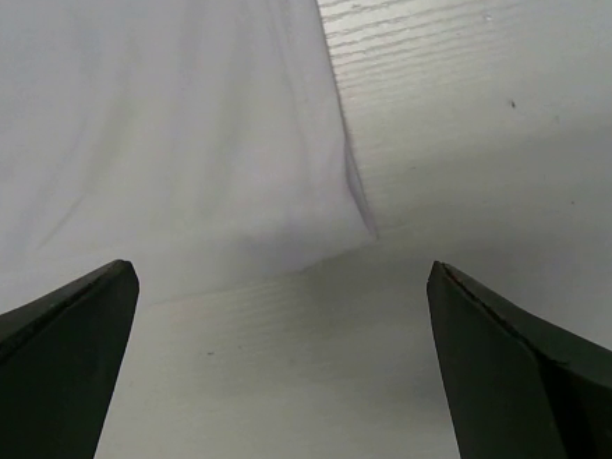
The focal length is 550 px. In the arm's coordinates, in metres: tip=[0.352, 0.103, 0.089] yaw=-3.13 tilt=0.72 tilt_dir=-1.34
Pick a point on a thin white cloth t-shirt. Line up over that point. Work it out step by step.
Thin white cloth t-shirt: at (96, 70)
Going straight down, the gripper lands at: (324, 223)
Gap right in the picture ≈ -0.095 m
Gap up in the picture ≈ 0.061 m
Picture right, in the arm's axes = (cos(yaw), sin(yaw)) = (cos(-3.13), sin(-3.13)) = (-1.000, -0.012)
Picture up, in the arm's axes = (-sin(yaw), cos(yaw)) = (0.012, -1.000)
Move = gap right * picture right + gap up * picture up = -0.095 * (-1.000, -0.012) + 0.061 * (0.012, -1.000) = (0.096, -0.060) m
Goal = tip + move = (0.352, 0.103) + (0.096, -0.060) = (0.448, 0.043) m
Distance to move = sqrt(0.096^2 + (-0.060)^2) = 0.113 m
Lined up before moving (within 0.02 m)? 0.113 >= 0.02, so no
